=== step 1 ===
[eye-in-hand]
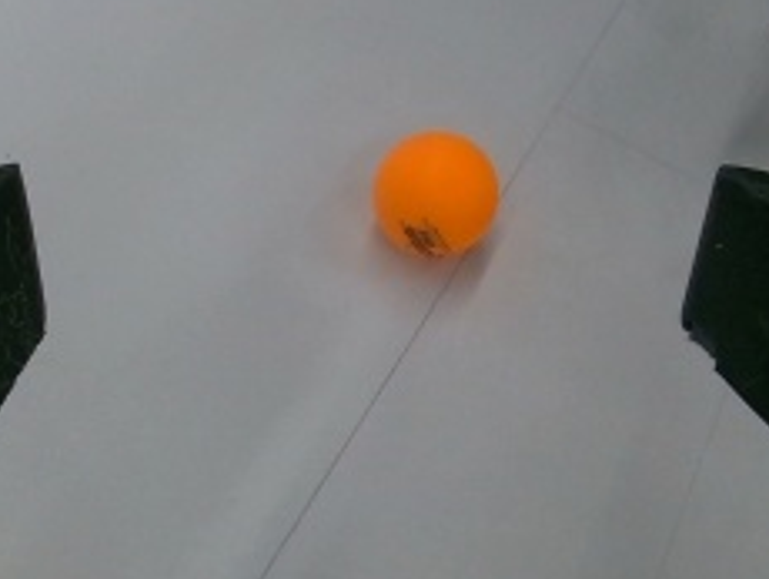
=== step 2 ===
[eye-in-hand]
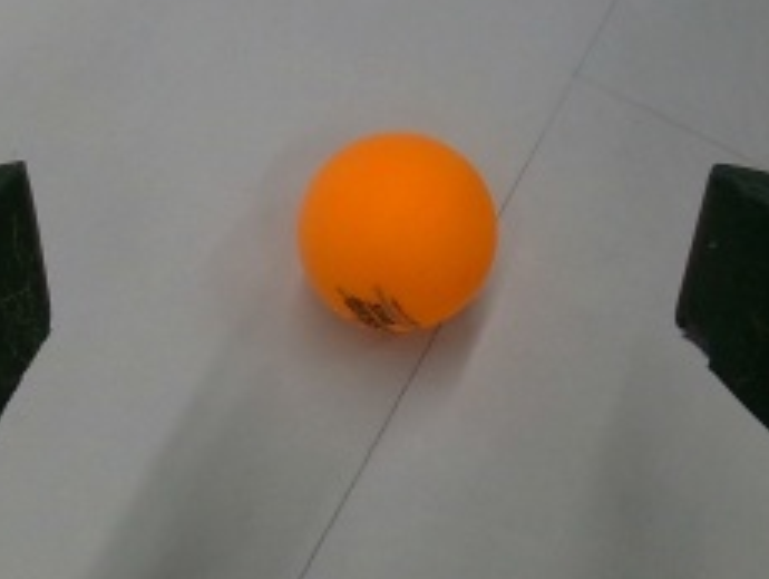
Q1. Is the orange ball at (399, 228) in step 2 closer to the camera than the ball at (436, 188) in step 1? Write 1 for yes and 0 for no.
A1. 1

